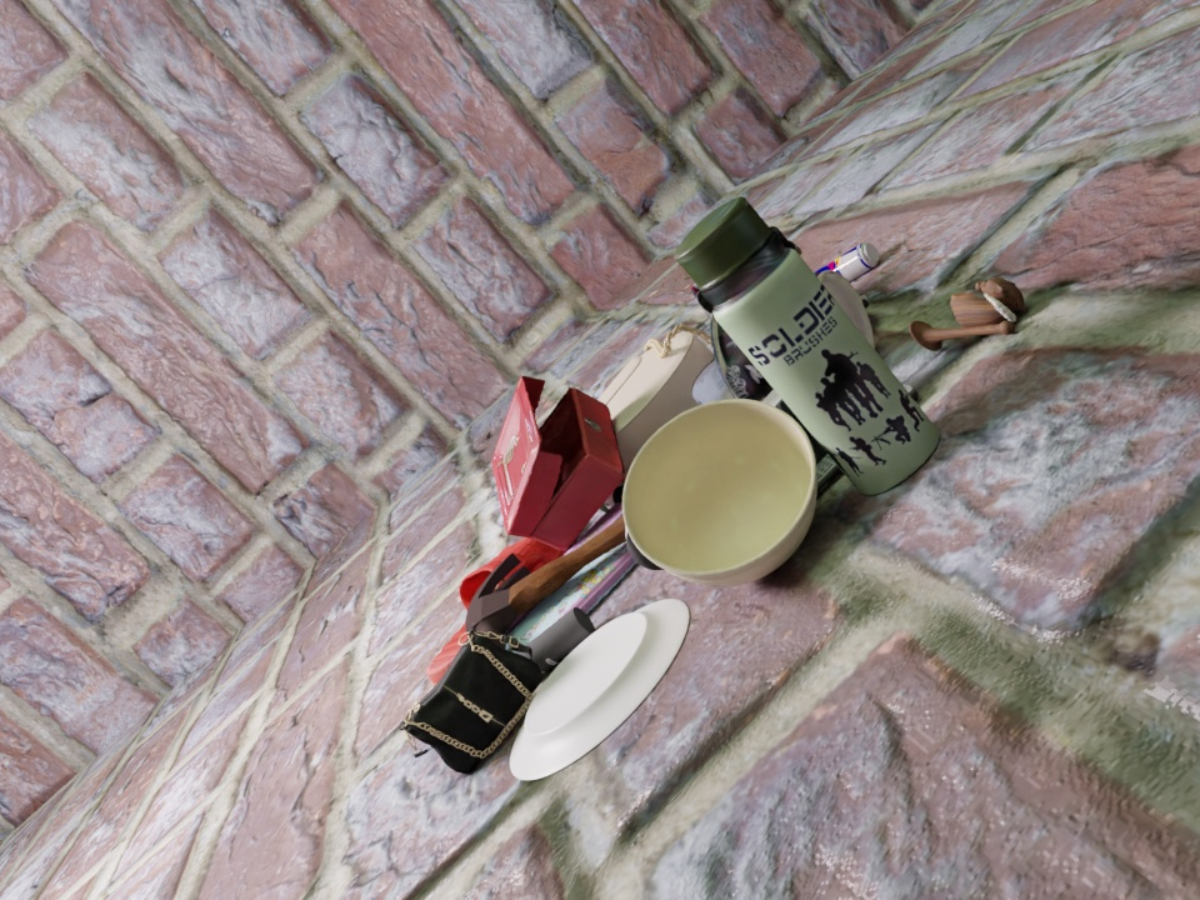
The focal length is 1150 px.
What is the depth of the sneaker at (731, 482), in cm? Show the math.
Edges: (622, 492), (817, 492)
Real size across the line of sight ≈ 17.0 cm
Apparent size = 817 - 622 = 195 px
Depth = focal length · real size / apparent size = 1150 · 17.0 / 195 = 100.3 cm
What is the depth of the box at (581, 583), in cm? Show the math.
Edges: (520, 643), (630, 552)
Real size across the line of sight ≈ 14.3 cm
Apparent size = √((630 - 520)² + (643 - 552)²) = 143 px
Depth = focal length · real size / apparent size = 1150 · 14.3 / 143 = 115.0 cm
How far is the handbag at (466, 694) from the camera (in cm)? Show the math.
Edges: (528, 647), (442, 760)
Real size across the line of sight ≈ 12.1 cm
Apparent size = √((528 - 442)² + (760 - 647)²) = 142 px
Depth = focal length · real size / apparent size = 1150 · 12.1 / 142 = 98.0 cm
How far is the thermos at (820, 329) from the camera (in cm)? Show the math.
Edges: (701, 218), (917, 470)
Real size across the line of sight ≈ 24.0 cm
Apparent size = √((917 - 701)² + (470 - 218)²) = 332 px
Depth = focal length · real size / apparent size = 1150 · 24.0 / 332 = 83.1 cm
